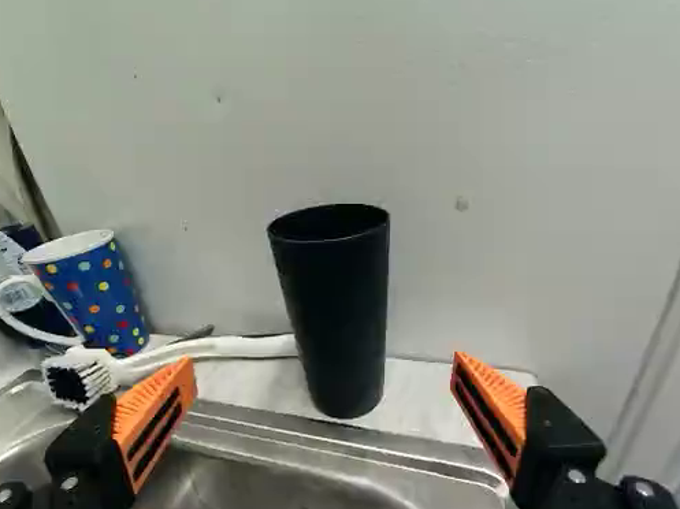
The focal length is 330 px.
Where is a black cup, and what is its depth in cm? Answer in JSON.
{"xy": [330, 248], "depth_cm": 20.6}
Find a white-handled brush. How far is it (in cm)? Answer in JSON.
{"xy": [81, 374], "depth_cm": 31.4}
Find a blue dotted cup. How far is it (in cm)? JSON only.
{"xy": [81, 274], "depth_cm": 34.0}
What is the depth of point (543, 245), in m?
0.259
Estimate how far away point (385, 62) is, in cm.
23.4
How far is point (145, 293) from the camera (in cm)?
42.9
